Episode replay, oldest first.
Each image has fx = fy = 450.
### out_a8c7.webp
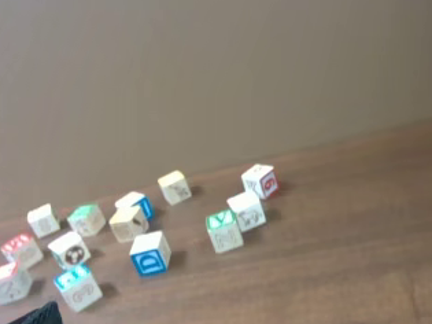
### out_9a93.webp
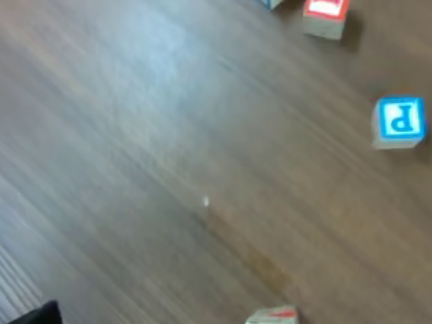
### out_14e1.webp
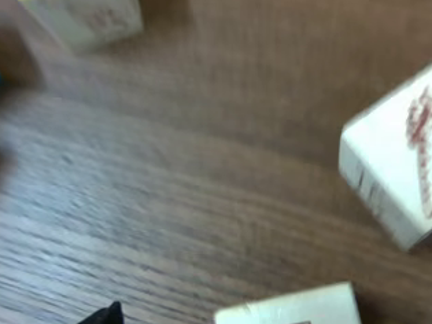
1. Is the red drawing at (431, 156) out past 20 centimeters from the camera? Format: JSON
{"value": false}
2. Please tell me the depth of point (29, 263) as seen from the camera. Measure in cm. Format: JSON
{"value_cm": 14.2}
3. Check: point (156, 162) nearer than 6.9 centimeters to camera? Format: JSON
{"value": false}
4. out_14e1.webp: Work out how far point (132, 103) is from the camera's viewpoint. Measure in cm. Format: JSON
{"value_cm": 15.3}
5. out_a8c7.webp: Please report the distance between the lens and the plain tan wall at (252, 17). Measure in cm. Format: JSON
{"value_cm": 55.9}
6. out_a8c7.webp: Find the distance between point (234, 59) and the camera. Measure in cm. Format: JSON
{"value_cm": 58.6}
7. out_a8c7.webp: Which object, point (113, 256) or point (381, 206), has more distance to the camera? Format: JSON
{"value": "point (113, 256)"}
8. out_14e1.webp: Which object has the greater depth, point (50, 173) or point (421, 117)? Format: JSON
{"value": "point (50, 173)"}
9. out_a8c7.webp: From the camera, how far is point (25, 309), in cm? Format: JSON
{"value_cm": 48.7}
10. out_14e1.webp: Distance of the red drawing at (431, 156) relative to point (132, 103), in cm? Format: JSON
{"value_cm": 9.7}
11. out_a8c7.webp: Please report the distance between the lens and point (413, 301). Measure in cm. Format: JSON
{"value_cm": 31.4}
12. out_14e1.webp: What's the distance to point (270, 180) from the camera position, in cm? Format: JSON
{"value_cm": 13.3}
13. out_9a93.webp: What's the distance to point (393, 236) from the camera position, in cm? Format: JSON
{"value_cm": 30.9}
